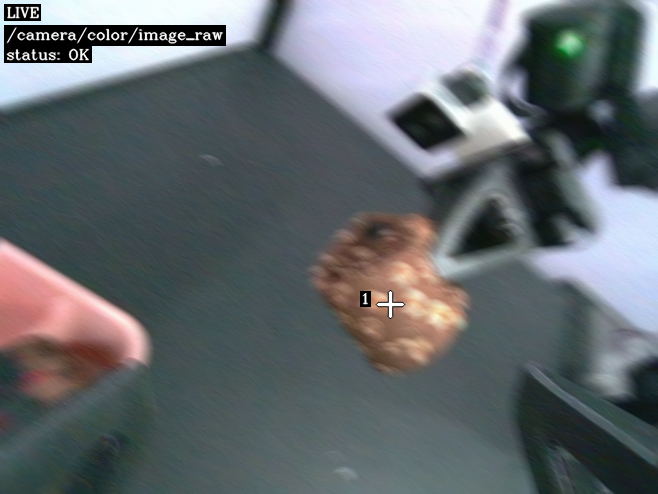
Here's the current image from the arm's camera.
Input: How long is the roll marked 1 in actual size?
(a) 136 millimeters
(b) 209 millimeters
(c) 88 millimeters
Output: (c) 88 millimeters
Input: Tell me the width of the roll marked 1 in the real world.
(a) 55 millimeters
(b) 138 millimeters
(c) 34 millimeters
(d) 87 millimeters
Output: (a) 55 millimeters
